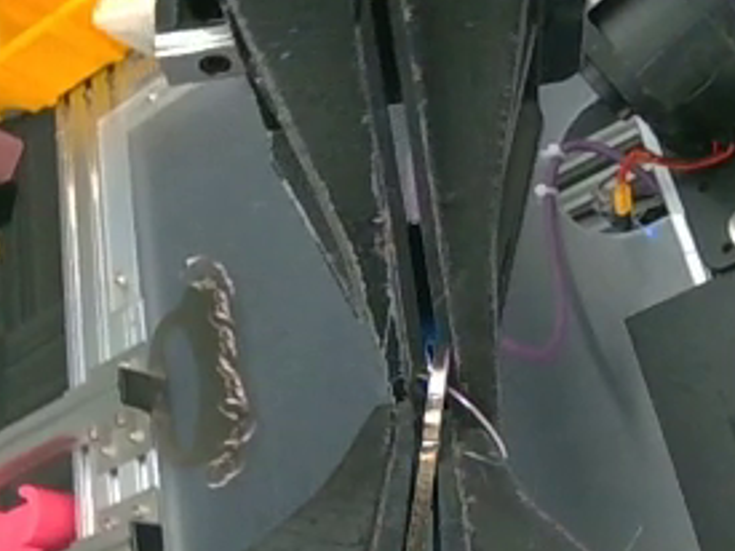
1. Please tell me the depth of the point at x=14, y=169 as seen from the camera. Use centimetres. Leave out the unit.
256.9
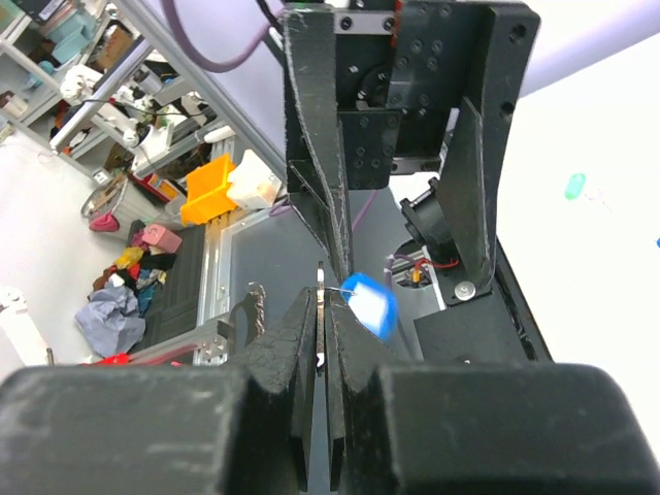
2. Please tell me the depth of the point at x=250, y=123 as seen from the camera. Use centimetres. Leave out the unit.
73.8
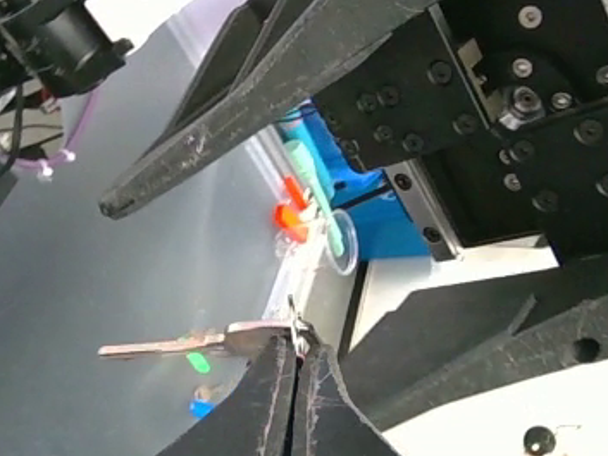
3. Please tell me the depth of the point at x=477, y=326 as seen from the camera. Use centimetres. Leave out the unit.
17.3
